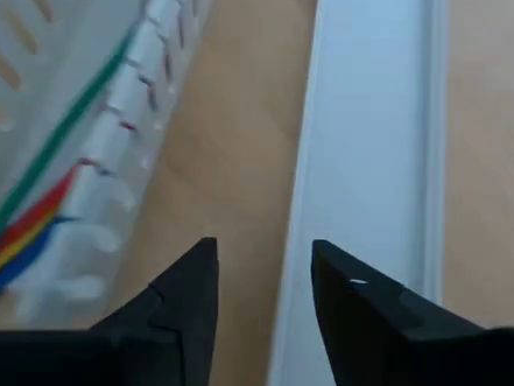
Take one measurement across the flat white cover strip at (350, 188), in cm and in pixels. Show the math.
Real size ≈ 5.7 cm
Opposite edges: (294, 181), (443, 201)
Apparent size = √((443 - 294)² + (201 - 181)²) = 150 px
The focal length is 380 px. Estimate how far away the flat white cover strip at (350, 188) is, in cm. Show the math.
Depth = focal length · real size / apparent size = 380 · 5.7 / 150 = 14.4 cm
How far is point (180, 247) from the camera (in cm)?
13.5
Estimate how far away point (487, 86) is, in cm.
15.6
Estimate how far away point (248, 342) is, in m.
0.127
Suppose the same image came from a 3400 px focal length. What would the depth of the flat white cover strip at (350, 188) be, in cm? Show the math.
Depth = focal length · real size / apparent size = 3400 · 5.7 / 150 = 129.2 cm
